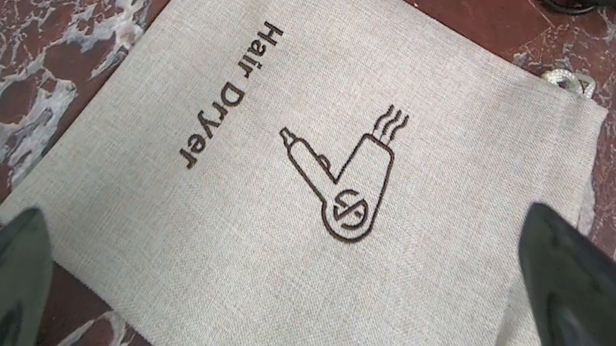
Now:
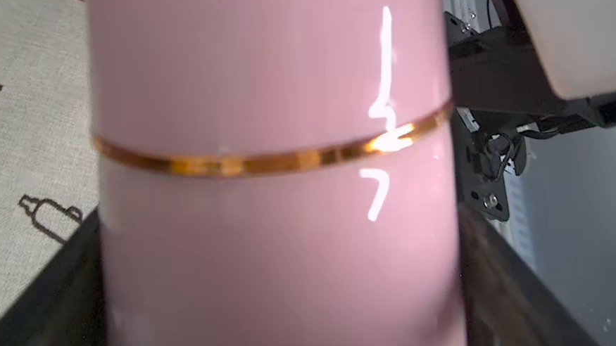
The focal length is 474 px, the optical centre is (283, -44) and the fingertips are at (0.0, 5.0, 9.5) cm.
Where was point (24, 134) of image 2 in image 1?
[293, 76]
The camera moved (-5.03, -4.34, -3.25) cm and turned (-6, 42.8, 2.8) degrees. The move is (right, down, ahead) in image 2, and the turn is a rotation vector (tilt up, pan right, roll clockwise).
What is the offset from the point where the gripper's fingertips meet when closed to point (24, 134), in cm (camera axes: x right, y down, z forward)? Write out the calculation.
In image 1: (293, 76)
Lens distortion: small
Corrected for the turn = (293, 76) rotated by (6, -42.8, -2.8) degrees = (-124, 62)
Disparity in x = -124 - 24 = -148 px
Pixels from centre = -124 - 283 = -407 px
Depth = (focal length * move right - pixels from centre * move ahead) / disparity = (474 * (-5.03) - (-407) * (-3.25)) / (-148) = (-2384.22 - 1322.75) / (-148) = -3706.97 / (-148) = 25.0 cm
Right of the camera ≈ -13.7 cm
Down from the camera ≈ 8.8 cm
From the fingertips = (right, down, depth) - fingertips = (-13.7, 8.8, 25.0) - (0.0, 5.0, 9.5) = (-13.7, 3.8, 15.5) cm
Is that point where the fingertips would close? no
